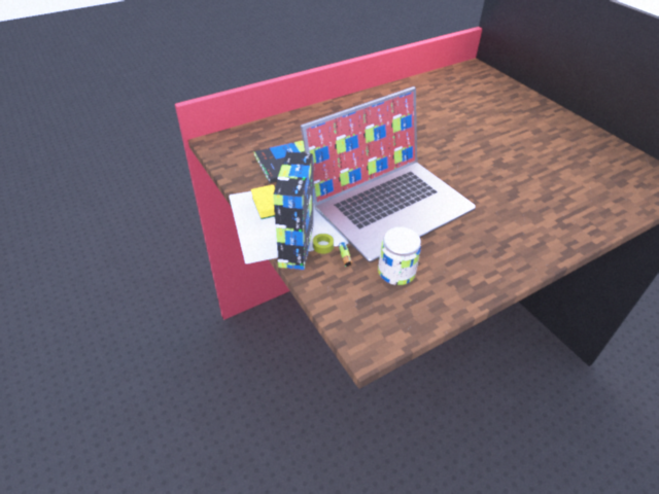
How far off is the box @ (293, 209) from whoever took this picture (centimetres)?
Close to 102 cm.
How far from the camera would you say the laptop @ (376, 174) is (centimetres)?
The depth is 136 cm.
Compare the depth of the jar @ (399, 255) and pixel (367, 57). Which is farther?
Pixel (367, 57) sits farther back.
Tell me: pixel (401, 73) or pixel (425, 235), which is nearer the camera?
Pixel (425, 235), I think.
